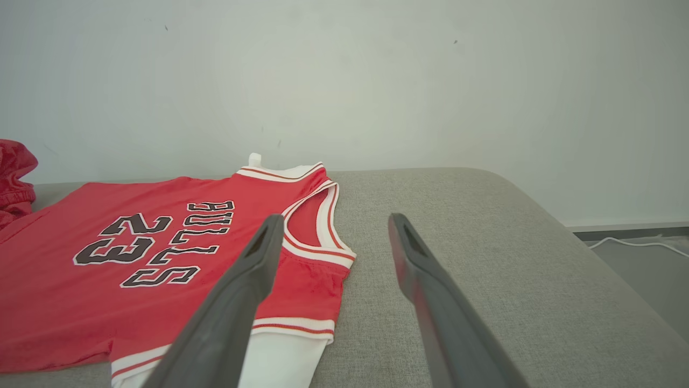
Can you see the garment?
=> Yes.
